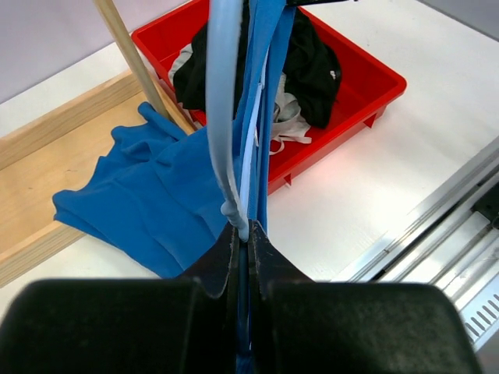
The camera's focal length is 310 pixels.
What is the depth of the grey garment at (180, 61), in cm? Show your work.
Real size ≈ 6.6 cm
Edge pixels: (168, 79), (191, 45)
Apparent size = √((191 − 168)² + (79 − 45)²) = 41 px
Distance from the camera = focal length × real size ÷ apparent size = 310 × 6.6 ÷ 41 = 49.9 cm
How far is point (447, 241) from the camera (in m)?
0.426
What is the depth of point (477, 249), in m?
0.417
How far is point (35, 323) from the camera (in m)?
0.031
